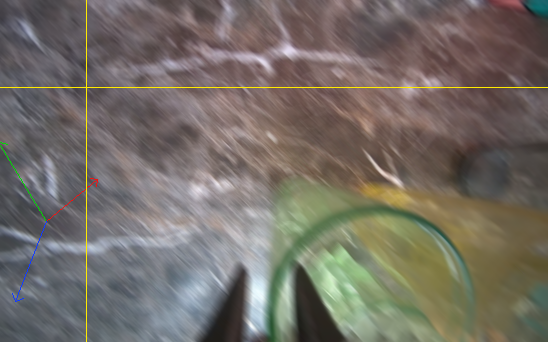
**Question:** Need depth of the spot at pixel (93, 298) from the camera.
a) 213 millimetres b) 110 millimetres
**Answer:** a

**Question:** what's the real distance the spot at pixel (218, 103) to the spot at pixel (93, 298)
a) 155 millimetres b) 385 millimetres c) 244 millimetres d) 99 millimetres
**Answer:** c

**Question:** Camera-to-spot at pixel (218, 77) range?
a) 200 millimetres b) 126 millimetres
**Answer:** a

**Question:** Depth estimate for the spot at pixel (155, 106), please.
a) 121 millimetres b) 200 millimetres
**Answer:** b

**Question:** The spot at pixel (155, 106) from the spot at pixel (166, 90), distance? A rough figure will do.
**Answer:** 19 millimetres

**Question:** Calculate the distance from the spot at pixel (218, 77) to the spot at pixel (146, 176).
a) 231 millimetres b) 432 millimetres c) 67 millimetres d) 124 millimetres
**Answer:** d

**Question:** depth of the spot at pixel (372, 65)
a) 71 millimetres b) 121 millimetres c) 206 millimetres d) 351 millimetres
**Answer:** c

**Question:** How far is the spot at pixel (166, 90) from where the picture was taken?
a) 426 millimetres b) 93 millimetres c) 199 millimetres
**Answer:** c

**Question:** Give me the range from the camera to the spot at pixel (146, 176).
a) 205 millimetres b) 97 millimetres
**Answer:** a

